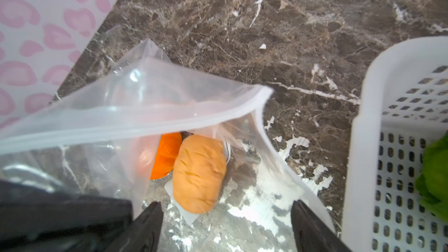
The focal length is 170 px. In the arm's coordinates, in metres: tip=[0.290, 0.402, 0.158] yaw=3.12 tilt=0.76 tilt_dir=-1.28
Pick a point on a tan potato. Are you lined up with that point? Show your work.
Tan potato: pixel (199, 174)
Where the gripper would land, going straight down: (253, 180)
Offset right in the picture ≈ -0.051 m
Offset up in the picture ≈ 0.012 m
Picture right, in the arm's axes = (cos(yaw), sin(yaw)) = (cos(3.12), sin(3.12)) = (-1.000, 0.022)
Picture up, in the arm's axes = (-sin(yaw), cos(yaw)) = (-0.022, -1.000)
Move = offset right * picture right + offset up * picture up = -0.051 * (-1.000, 0.022) + 0.012 * (-0.022, -1.000) = (0.051, -0.013) m
New position = tip + move = (0.290, 0.402) + (0.051, -0.013) = (0.341, 0.389) m
Length of the move = sqrt(0.051^2 + (-0.013)^2) = 0.053 m
Lined up (within 0.02 m)? 0.053 >= 0.02, so no
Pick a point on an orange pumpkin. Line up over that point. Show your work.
Orange pumpkin: pixel (167, 156)
Where the gripper would land, going straight down: (253, 180)
Offset right in the picture ≈ -0.110 m
Offset up in the picture ≈ 0.032 m
Picture right, in the arm's axes = (cos(yaw), sin(yaw)) = (cos(3.12), sin(3.12)) = (-1.000, 0.022)
Picture up, in the arm's axes = (-sin(yaw), cos(yaw)) = (-0.022, -1.000)
Move = offset right * picture right + offset up * picture up = -0.110 * (-1.000, 0.022) + 0.032 * (-0.022, -1.000) = (0.109, -0.034) m
New position = tip + move = (0.290, 0.402) + (0.109, -0.034) = (0.399, 0.368) m
Length of the move = sqrt(0.109^2 + (-0.034)^2) = 0.114 m
Lined up to begin with (within 0.02 m)? 0.114 >= 0.02, so no
